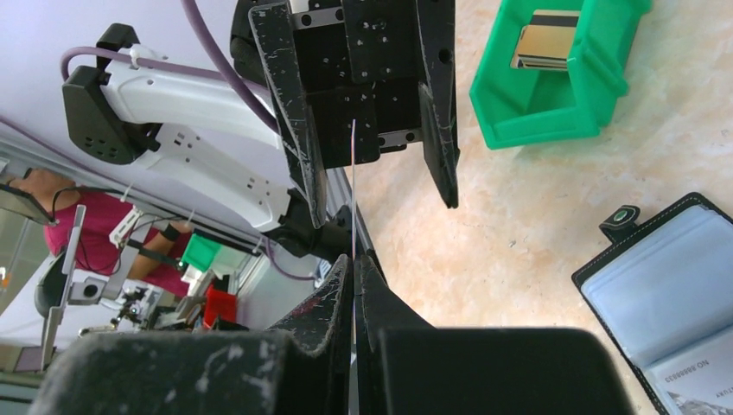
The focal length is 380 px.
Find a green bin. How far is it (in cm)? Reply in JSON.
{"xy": [527, 120], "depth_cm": 35.6}
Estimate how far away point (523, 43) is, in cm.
38.1
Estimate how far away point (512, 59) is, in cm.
40.0
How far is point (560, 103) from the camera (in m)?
0.39
